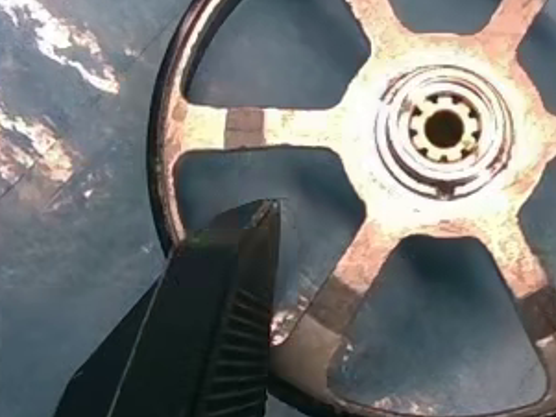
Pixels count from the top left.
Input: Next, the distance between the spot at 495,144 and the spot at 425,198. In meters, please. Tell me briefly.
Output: The Euclidean distance from the spot at 495,144 to the spot at 425,198 measures 0.012 m.
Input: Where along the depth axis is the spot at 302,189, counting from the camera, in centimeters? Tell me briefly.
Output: Relative to the camera, the spot at 302,189 sits at a depth of 12.8 cm.
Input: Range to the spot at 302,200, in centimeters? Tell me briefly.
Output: Measured from the camera, the spot at 302,200 is 12.8 cm away.
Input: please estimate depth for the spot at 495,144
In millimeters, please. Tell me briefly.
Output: Seen from the camera, the spot at 495,144 lies at a depth of 100 mm.
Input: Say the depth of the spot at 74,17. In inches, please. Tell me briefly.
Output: From the viewpoint of this photo, the spot at 74,17 is 5.1 in away.
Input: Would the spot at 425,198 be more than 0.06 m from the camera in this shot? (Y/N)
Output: Y.
